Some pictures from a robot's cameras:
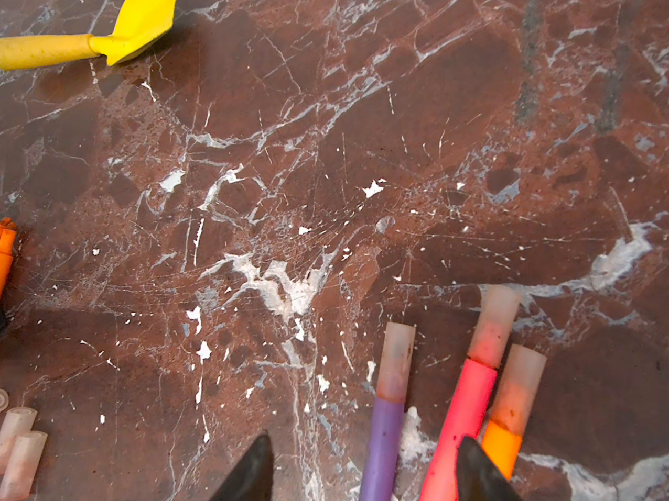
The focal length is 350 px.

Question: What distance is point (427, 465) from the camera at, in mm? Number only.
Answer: 170

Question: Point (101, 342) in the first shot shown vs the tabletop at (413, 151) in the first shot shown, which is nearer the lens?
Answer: tabletop at (413, 151) in the first shot shown

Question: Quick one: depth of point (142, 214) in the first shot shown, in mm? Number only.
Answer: 279

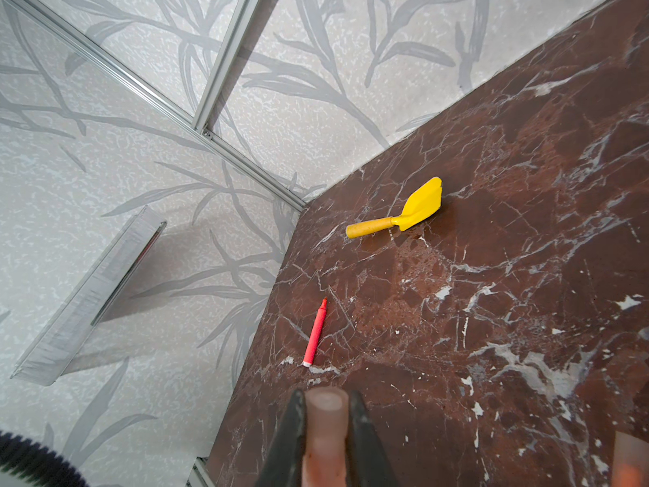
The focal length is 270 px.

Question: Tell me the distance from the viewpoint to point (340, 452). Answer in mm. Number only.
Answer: 66

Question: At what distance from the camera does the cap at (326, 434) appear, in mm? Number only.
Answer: 71

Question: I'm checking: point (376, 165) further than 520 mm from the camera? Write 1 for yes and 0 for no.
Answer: 1

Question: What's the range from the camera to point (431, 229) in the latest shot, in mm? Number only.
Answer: 413

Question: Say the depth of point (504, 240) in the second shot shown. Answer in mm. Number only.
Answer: 314

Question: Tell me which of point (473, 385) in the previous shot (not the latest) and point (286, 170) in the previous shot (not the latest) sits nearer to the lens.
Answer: point (473, 385) in the previous shot (not the latest)

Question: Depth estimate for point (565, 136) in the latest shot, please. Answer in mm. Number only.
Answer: 317

